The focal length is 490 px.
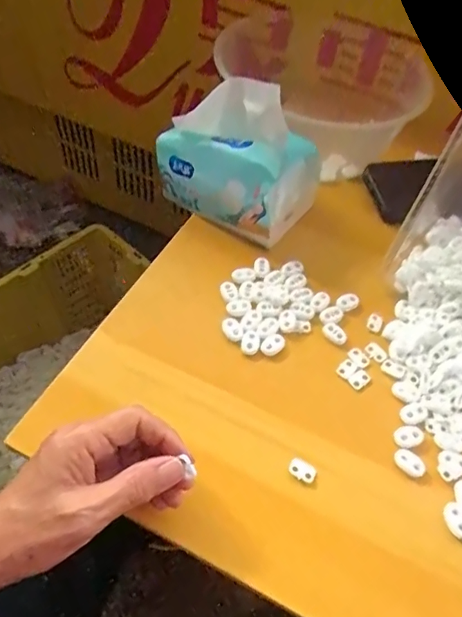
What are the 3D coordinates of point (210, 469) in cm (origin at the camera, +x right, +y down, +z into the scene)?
(-1.4, 11.3, 34.2)

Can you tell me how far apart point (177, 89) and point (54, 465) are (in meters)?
0.708

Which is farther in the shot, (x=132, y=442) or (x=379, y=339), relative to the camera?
(x=379, y=339)

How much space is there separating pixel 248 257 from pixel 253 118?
12.9cm

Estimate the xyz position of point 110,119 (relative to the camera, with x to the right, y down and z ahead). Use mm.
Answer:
(-229, -360, 927)

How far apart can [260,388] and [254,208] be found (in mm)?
171

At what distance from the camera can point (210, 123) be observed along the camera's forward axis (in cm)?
47.4

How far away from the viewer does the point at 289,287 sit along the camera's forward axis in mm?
444

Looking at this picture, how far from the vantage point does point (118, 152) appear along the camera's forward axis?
1.009 metres

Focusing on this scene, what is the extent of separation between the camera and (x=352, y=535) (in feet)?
1.090

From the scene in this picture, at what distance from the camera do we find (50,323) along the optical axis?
2.924 ft

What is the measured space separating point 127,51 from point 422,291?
62.5cm

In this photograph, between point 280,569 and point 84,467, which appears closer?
point 84,467

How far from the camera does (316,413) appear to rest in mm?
383

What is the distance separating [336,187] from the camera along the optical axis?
534 mm

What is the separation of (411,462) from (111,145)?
859 mm

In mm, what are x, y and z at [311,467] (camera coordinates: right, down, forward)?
(58, 116, 355)

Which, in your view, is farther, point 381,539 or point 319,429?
point 319,429

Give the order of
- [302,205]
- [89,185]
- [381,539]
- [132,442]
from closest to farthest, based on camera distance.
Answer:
1. [132,442]
2. [381,539]
3. [302,205]
4. [89,185]

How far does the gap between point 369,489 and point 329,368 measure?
0.099 m

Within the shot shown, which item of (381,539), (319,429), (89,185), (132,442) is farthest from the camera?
(89,185)

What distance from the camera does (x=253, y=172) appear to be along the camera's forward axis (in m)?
0.443

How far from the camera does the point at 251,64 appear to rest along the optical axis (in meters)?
0.610
